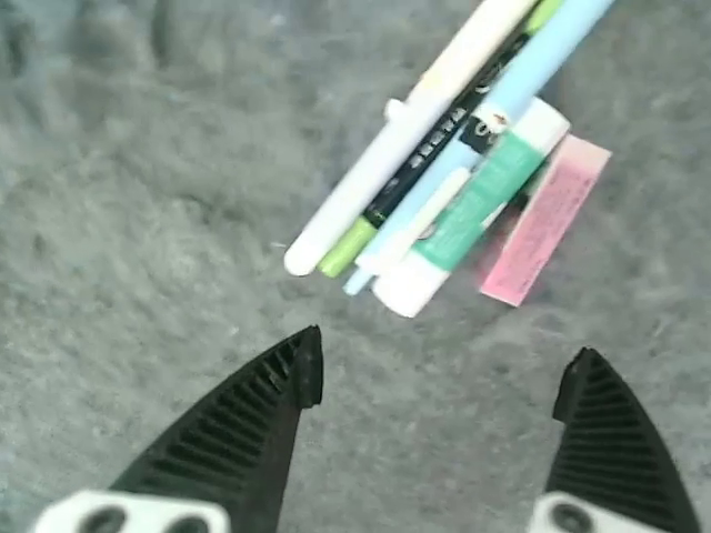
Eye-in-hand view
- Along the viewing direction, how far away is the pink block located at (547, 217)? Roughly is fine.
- 17 centimeters
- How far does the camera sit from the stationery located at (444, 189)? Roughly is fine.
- 16 centimeters
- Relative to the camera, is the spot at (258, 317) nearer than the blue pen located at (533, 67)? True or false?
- False
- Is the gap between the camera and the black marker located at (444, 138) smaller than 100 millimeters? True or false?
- False
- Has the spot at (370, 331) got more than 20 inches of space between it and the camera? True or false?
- False
